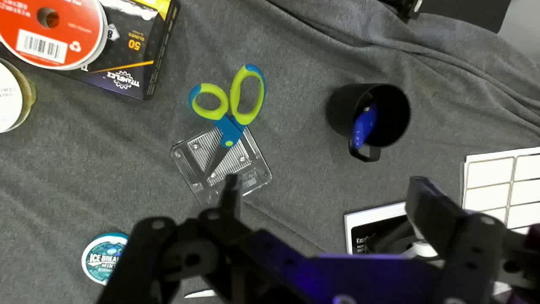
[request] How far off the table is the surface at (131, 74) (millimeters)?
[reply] 34 mm
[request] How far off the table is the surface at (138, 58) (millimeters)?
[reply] 36 mm
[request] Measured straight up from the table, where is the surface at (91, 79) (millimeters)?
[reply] 27 mm
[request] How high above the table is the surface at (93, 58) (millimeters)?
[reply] 37 mm
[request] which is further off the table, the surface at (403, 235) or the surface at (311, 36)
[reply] The surface at (403, 235)
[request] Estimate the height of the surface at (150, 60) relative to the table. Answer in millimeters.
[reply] 30 mm
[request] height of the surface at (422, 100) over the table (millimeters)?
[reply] 0 mm
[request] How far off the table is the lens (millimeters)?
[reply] 465 mm
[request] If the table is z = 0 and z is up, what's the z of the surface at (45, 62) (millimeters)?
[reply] 44 mm
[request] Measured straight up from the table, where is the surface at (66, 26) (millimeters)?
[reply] 45 mm
